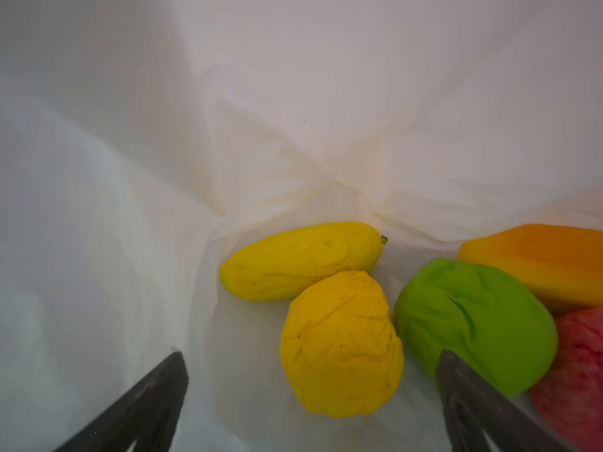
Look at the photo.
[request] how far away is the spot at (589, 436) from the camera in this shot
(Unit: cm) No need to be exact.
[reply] about 11 cm
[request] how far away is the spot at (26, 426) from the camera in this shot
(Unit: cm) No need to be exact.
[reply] about 19 cm
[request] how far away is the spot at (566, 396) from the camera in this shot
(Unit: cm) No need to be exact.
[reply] about 12 cm
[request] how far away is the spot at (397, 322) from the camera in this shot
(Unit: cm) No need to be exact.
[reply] about 15 cm
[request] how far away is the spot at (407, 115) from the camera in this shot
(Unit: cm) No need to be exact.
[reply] about 27 cm
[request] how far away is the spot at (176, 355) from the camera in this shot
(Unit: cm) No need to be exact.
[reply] about 9 cm
